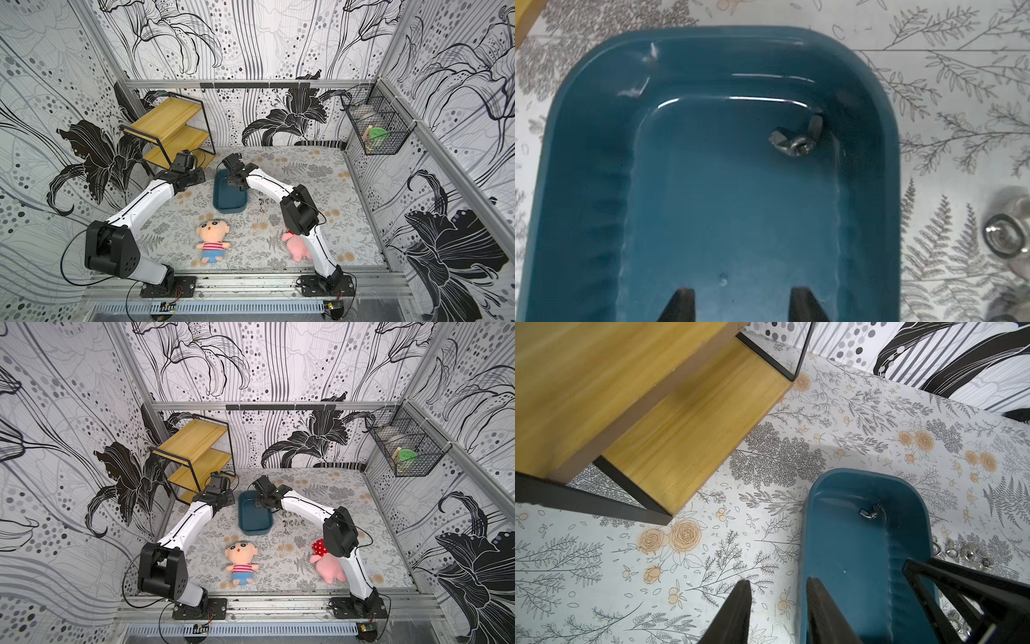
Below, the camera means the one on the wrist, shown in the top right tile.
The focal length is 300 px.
**Point <590, 158> nearer to the lens than point <623, 14>? True or false?**
true

**how far away is point <965, 54> from the box at <574, 236>
Use mm. Number only.**
240

**Identify the one closer to the camera: the box at <574, 236> or point <604, 25>.**
box at <574, 236>

**I want to know how far point <1013, 133> is from the camera. Use mm. Number only.**
179

**What depth would a depth sensor at the camera report for point <741, 196>? Use mm. Number only.**
190

**How far back from the lens is point <965, 54>? Use mm. Number only.**
183

**For this image, determine the depth of point <591, 263>. Use mm. Number only.**
174

